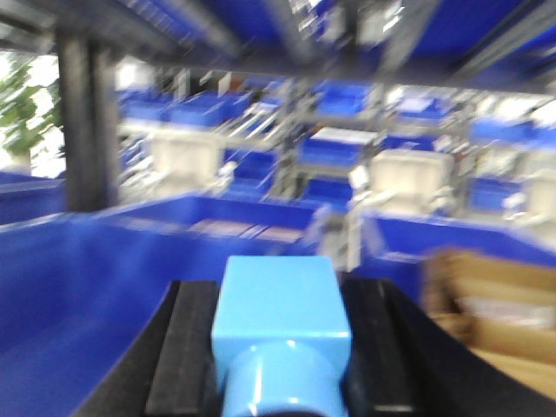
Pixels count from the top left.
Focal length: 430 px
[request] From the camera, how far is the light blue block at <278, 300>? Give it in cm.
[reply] It's roughly 9.8 cm from the lens.
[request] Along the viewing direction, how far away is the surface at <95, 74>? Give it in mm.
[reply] Roughly 868 mm.
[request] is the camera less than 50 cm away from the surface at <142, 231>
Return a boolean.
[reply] false
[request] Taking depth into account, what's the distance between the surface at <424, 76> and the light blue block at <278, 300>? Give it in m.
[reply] Straight line: 0.815 m.
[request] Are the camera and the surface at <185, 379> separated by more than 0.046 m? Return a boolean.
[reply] true
